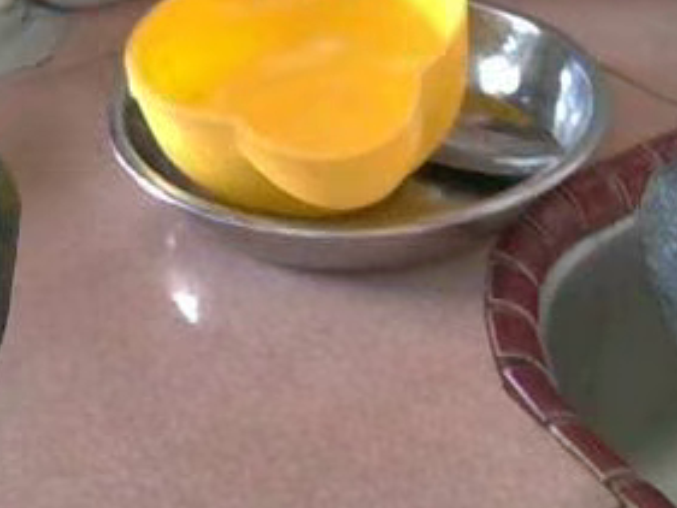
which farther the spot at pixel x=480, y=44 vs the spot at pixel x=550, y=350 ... The spot at pixel x=480, y=44
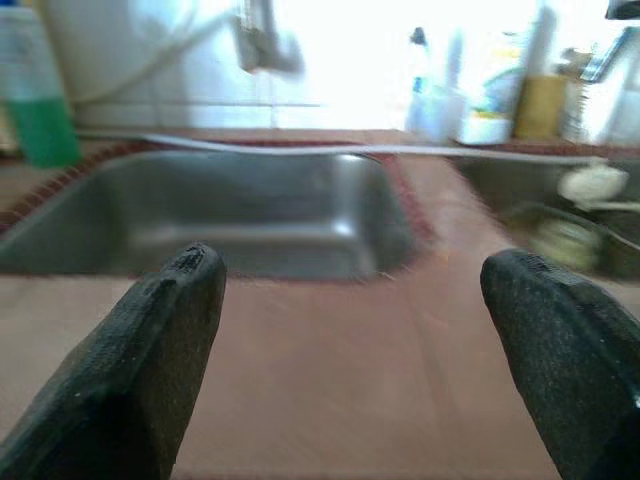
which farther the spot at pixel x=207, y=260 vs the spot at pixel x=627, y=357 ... The spot at pixel x=207, y=260
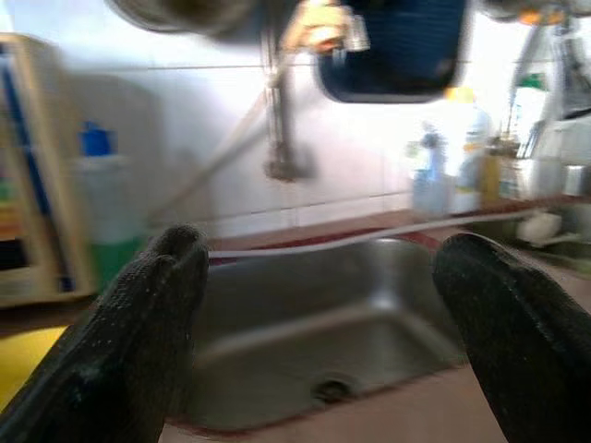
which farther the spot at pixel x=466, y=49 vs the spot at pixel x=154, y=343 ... The spot at pixel x=466, y=49
